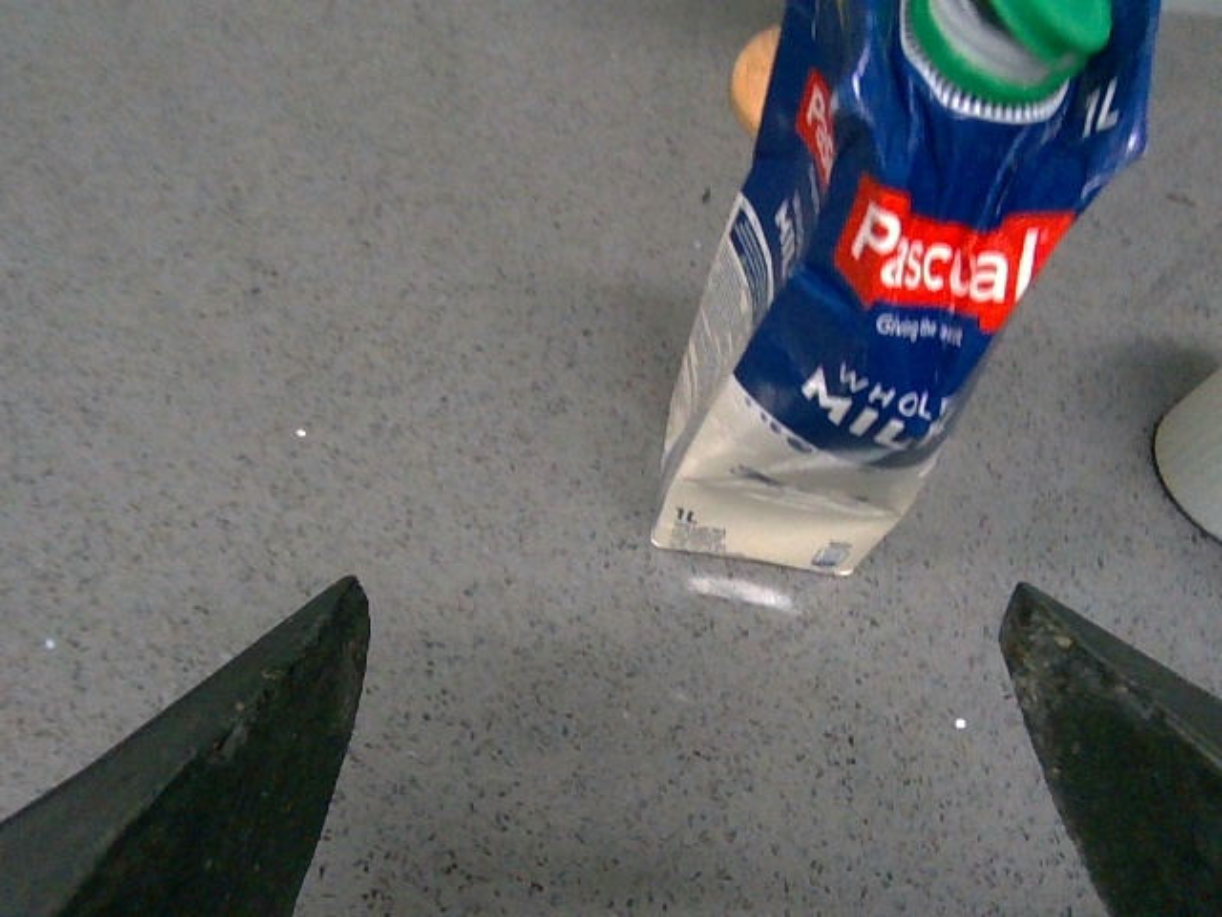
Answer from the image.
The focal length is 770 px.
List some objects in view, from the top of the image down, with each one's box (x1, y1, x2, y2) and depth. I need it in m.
blue milk carton: [653, 0, 1159, 573], 0.125 m
orange round object: [729, 25, 781, 138], 0.412 m

